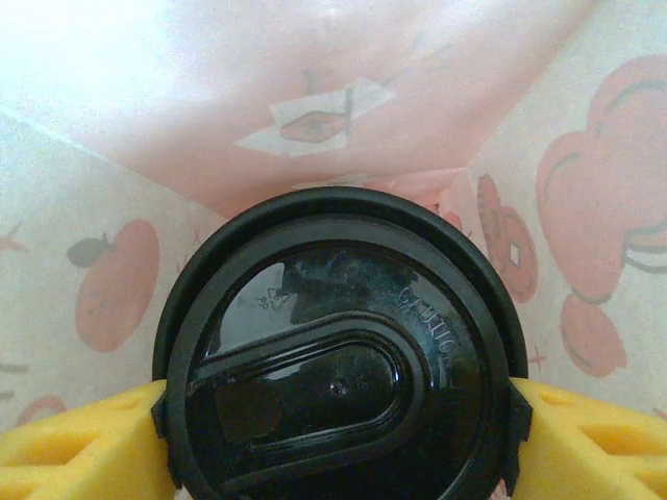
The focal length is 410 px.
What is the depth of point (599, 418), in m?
0.071
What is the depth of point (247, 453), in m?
0.085
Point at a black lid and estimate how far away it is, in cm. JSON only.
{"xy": [339, 343], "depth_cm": 8.6}
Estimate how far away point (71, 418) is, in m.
0.074
